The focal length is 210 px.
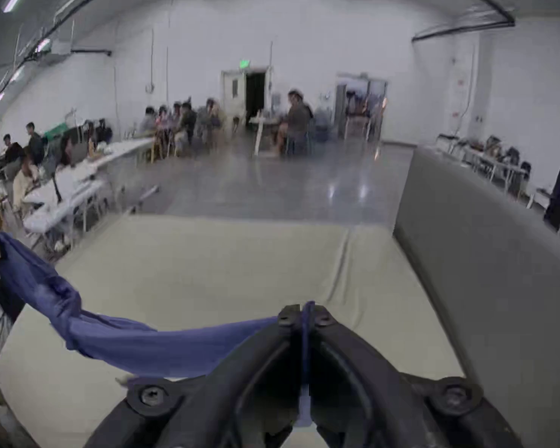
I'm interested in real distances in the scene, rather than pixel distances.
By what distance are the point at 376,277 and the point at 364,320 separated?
234mm

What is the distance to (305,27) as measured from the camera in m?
4.432

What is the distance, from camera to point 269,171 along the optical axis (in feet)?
11.508

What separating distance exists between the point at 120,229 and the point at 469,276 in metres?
1.772

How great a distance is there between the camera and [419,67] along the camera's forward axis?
15.017 ft

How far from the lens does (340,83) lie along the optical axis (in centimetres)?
530.9

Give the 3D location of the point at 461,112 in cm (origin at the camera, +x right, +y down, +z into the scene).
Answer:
(562.5, -349.8, 447.3)

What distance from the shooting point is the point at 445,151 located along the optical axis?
4918 mm

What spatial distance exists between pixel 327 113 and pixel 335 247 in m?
5.963

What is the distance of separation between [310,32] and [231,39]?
2.354 metres

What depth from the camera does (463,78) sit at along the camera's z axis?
3.971 m

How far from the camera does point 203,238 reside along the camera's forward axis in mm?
1097

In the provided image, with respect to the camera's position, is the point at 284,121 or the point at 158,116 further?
the point at 158,116

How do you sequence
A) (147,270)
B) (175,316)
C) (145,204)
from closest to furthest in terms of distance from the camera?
(175,316), (147,270), (145,204)

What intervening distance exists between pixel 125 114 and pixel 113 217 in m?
7.532

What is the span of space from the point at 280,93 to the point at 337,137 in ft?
7.129

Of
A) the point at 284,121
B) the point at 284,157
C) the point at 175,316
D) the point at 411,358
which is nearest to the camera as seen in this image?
the point at 411,358

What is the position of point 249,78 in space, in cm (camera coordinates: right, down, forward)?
(-103.7, -435.4, 546.7)

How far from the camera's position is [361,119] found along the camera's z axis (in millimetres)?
5883

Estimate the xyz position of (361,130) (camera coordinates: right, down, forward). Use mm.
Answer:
(2547, -2974, 6085)

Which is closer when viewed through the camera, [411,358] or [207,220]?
[411,358]

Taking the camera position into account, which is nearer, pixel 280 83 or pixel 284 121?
pixel 284 121

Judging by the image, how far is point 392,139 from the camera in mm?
6076
